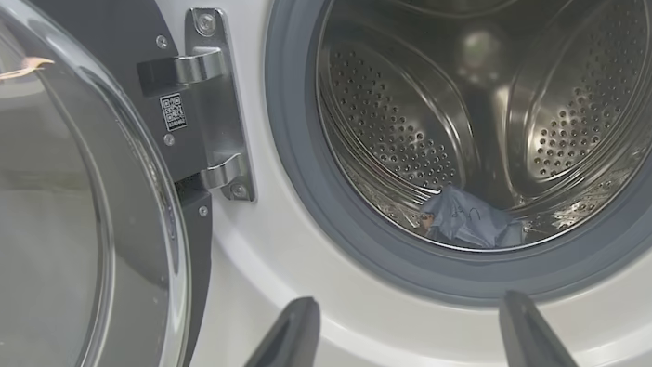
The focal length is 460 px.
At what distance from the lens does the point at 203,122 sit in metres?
0.34

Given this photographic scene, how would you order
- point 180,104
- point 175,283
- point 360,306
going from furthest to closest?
point 360,306 → point 180,104 → point 175,283

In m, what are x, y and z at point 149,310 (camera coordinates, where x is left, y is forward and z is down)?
(0.087, 0.242, 0.063)

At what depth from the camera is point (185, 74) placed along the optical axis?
12.49 inches

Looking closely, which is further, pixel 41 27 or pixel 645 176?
pixel 645 176

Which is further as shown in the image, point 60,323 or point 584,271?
point 584,271

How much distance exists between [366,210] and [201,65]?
192 millimetres

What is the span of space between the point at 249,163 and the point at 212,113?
0.05 meters

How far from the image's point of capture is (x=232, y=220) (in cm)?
40.6

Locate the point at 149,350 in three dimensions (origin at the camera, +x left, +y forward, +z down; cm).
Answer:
(8.6, 23.9, 8.3)

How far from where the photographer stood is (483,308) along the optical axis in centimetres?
38.8

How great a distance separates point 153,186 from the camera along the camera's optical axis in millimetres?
211

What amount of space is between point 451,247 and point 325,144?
0.16 meters

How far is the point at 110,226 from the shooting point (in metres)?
0.25

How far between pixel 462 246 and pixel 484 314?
3.80 inches

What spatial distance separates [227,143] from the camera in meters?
0.36

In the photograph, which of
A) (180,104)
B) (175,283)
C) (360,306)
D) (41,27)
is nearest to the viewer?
(41,27)

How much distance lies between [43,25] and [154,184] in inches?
2.68

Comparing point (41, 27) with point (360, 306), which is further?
point (360, 306)

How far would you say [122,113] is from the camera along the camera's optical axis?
19.1cm

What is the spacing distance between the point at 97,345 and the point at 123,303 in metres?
0.03

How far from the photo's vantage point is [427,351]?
1.372ft

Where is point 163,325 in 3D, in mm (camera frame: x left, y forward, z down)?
(76, 230, 68)
